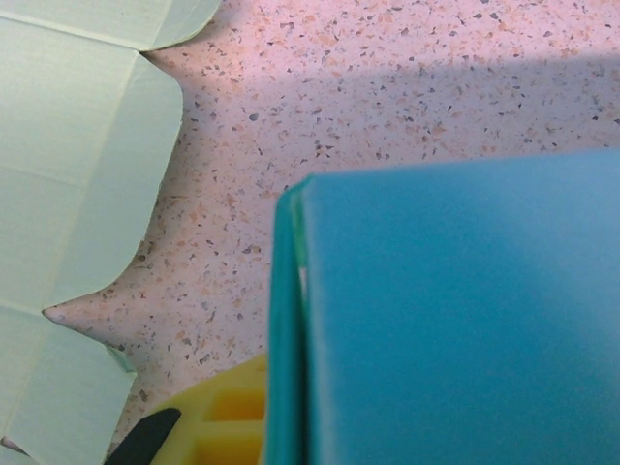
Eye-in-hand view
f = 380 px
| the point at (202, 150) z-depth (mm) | 141 |
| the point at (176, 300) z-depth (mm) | 128 |
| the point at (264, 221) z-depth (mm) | 135 |
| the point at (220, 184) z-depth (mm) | 138 |
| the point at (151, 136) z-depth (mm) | 142 |
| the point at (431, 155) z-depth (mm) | 141 |
